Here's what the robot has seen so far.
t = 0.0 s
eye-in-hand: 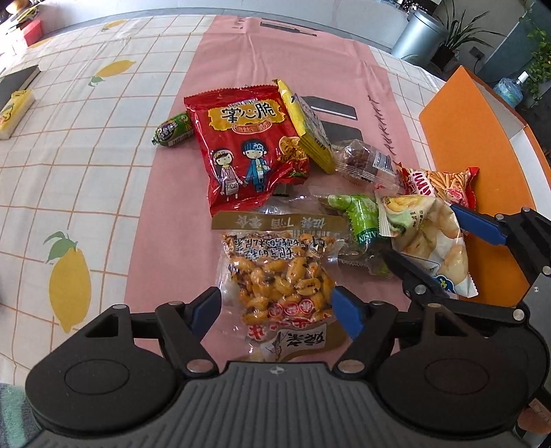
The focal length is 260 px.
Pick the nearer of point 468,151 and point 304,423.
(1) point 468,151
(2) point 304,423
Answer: (2) point 304,423
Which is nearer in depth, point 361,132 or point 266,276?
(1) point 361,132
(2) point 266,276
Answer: (2) point 266,276
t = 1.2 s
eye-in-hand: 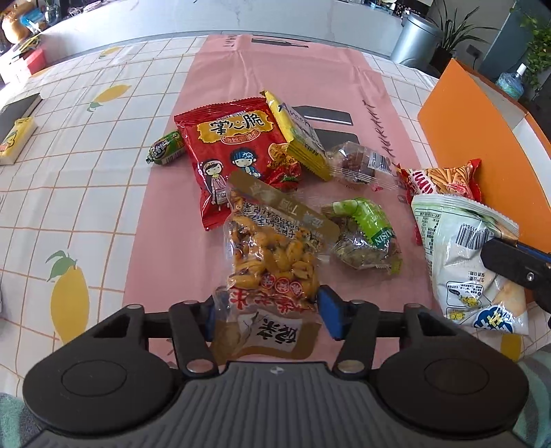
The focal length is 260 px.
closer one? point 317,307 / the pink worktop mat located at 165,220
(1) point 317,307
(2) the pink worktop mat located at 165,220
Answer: (1) point 317,307
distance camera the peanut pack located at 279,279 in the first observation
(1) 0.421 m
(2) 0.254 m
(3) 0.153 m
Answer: (3) 0.153 m
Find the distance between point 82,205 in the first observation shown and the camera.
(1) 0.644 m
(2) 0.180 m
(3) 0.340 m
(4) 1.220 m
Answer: (2) 0.180 m
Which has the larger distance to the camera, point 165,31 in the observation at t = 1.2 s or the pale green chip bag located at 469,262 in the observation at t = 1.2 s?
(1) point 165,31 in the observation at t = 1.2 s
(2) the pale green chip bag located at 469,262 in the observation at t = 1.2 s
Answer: (1) point 165,31 in the observation at t = 1.2 s
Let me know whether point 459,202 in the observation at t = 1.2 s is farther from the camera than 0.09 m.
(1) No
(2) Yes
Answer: (2) Yes
